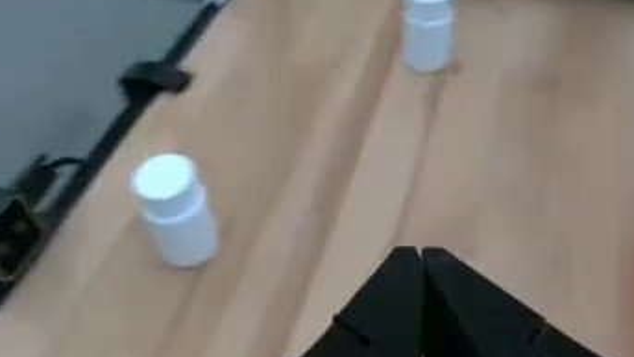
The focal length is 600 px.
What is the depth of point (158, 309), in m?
0.373
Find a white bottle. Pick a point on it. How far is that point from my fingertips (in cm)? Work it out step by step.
Where the fingertips would meet: at (415, 268), depth ~ 10.9 cm
White bottle: at (167, 185), depth ~ 34.8 cm
Ahead = object depth - fingertip depth = 34.8 - 10.9 = 23.9 cm
Right of the fingertips ~ -12.2 cm
Down from the fingertips ~ -0.7 cm
Straight-line distance = sqrt(ahead**2 + right**2 + down**2) = sqrt(23.9**2 + (-12.2)**2 + (-0.7)**2) = 26.8 cm
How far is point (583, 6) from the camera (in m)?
0.575
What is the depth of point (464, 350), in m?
0.073
